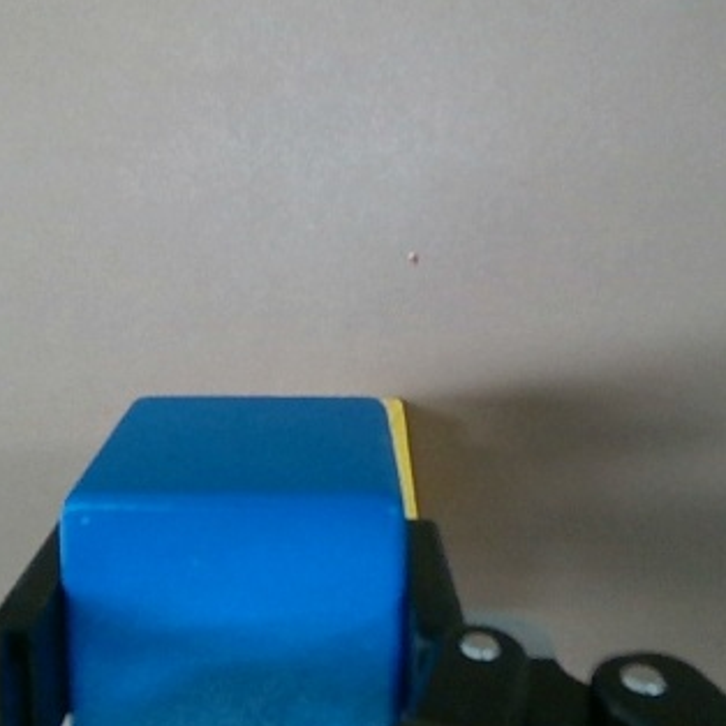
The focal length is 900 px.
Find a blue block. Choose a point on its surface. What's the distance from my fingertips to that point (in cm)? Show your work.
Where the fingertips would meet: at (252, 569), depth ≈ 16.4 cm
Blue block: at (236, 528), depth ≈ 12.8 cm
Forward = object depth - fingertip depth = 12.8 - 16.4 = -3.6 cm
Right of the fingertips ≈ 0.0 cm
Down from the fingertips ≈ -1.9 cm
Straight-line distance = √(forward² + right² + down²) = √((-3.6)² + 0.0² + (-1.9)²) = 4.1 cm
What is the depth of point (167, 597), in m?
0.13
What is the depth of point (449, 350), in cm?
30.6
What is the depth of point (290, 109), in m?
0.32
